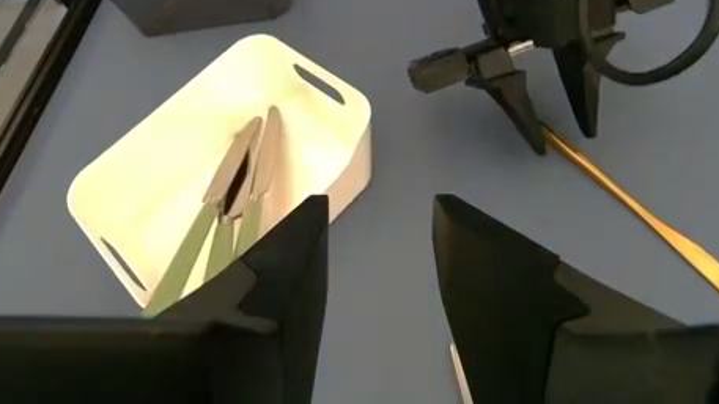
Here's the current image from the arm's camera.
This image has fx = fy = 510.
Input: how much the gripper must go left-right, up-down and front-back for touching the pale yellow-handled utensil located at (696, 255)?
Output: For the tool tip to get to the pale yellow-handled utensil located at (696, 255), move it 226 millimeters right, 135 millimeters down and 184 millimeters forward.
